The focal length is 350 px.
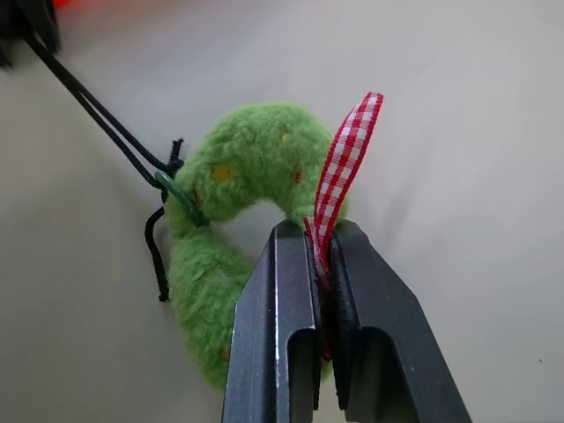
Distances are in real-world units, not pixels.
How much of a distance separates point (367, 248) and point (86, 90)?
11.4cm

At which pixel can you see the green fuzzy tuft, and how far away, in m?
(238, 189), 0.101 m

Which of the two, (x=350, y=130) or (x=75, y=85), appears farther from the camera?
(x=75, y=85)

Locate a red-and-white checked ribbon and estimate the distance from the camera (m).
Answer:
(345,164), 0.073 m

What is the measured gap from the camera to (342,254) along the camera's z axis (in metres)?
0.072

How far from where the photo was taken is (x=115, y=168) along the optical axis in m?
0.117

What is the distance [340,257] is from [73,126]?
0.104m

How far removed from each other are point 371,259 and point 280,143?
0.041 meters

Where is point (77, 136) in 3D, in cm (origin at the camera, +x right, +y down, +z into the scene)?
(-6.9, -2.6, 11.9)

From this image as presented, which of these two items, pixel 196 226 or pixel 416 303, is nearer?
pixel 416 303

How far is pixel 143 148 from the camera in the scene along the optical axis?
0.393ft

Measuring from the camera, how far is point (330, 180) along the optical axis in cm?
7.4

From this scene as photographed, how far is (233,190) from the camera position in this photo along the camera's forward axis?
101 millimetres

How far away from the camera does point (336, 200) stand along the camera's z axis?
74mm

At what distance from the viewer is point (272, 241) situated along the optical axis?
7.8 cm

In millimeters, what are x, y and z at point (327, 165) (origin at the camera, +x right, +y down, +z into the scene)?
(11, -10, 75)

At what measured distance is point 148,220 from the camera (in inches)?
4.53

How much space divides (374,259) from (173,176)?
7.6cm
